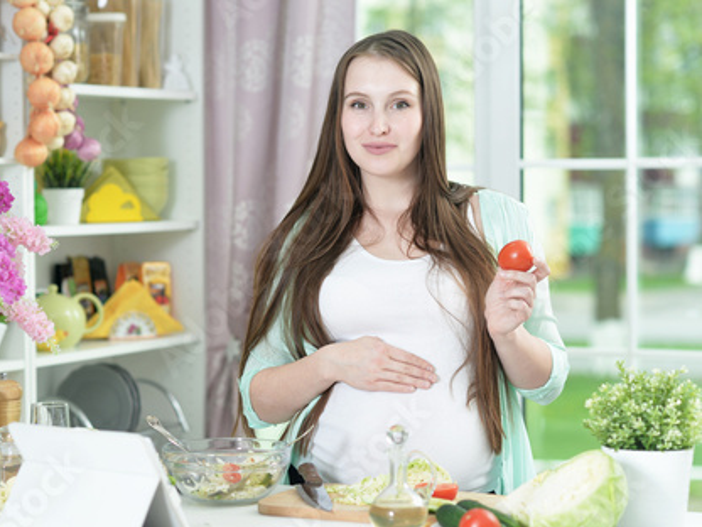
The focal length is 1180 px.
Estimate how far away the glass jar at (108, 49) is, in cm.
339.8
